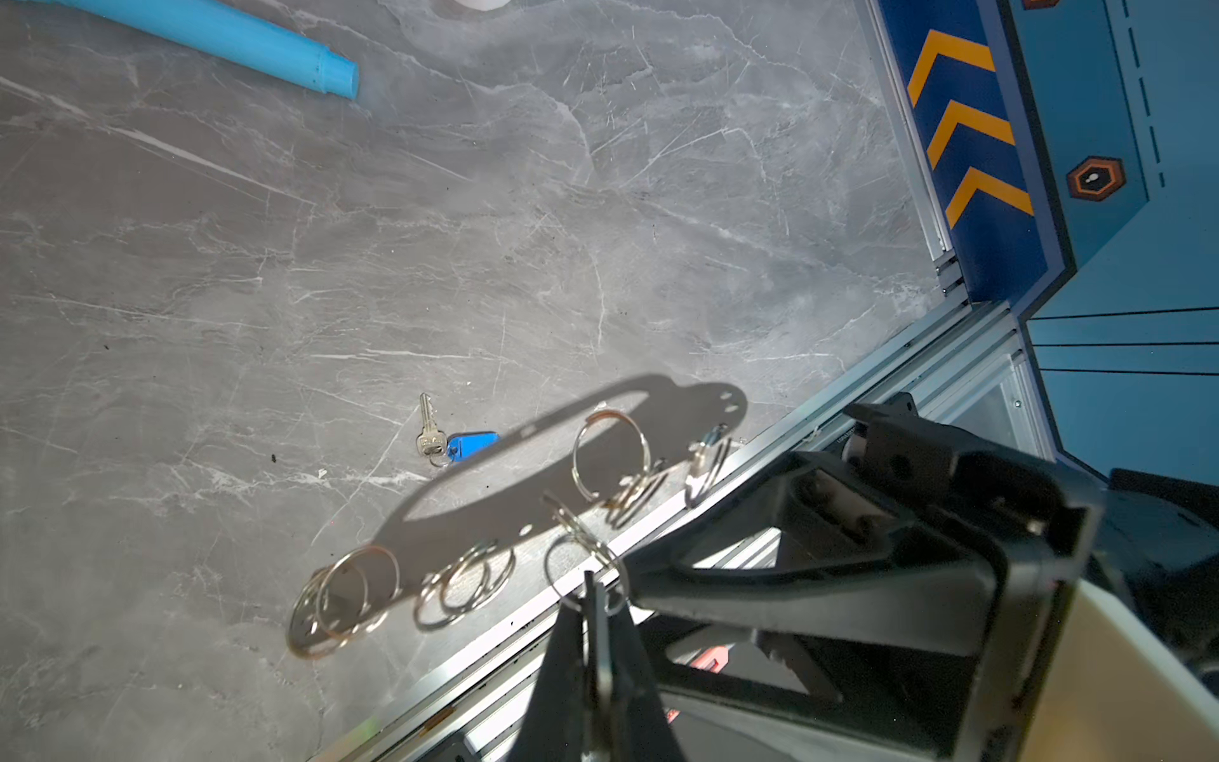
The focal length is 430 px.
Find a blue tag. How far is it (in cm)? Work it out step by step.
Position in the image: (463, 442)
Endpoints: (446, 452), (494, 433)
Span in the image = sqrt((494 - 446)**2 + (452 - 433)**2) = 52 px
True span ~ 4.5 cm
Distance from the camera = focal length * true span / span in the image = 430 * 4.5 / 52 = 37.2 cm
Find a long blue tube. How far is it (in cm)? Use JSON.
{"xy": [218, 33], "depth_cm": 30.2}
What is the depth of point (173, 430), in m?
0.327
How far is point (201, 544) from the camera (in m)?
0.336
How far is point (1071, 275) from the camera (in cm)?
52.1
